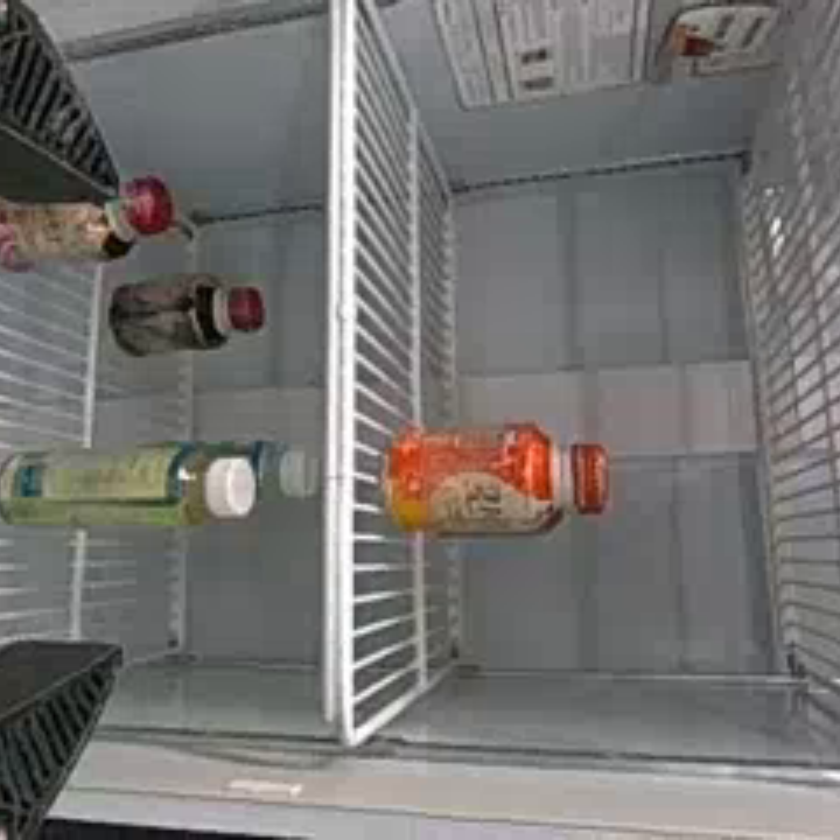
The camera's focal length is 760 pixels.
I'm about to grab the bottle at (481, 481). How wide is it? I'd put it at 6.2 centimetres.
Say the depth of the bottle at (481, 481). The depth is 44.3 centimetres.
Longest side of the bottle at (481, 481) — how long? Somewhere around 13.0 centimetres.
